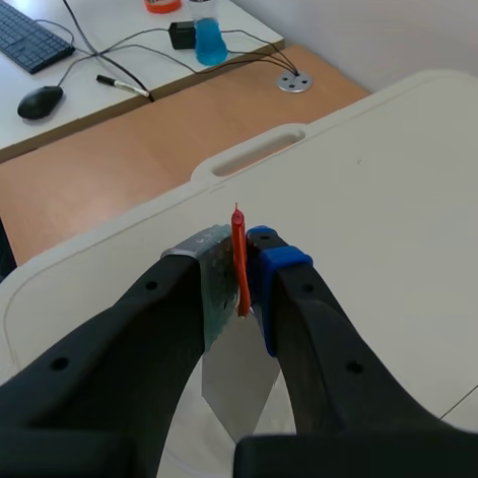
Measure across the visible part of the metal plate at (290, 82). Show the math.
Real size ≈ 7.1 cm
Edges: (277, 82), (312, 82)
Apparent size = 312 - 277 = 35 px
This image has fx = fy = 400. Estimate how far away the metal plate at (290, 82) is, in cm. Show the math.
Distance = focal length × real size / apparent size = 400 × 7.1 / 35 = 81.1 cm
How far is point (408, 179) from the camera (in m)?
0.36
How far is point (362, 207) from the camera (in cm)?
34.8
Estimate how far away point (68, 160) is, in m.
0.70
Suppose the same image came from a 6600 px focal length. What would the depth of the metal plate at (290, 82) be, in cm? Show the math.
Distance = focal length × real size / apparent size = 6600 × 7.1 / 35 = 1338.9 cm
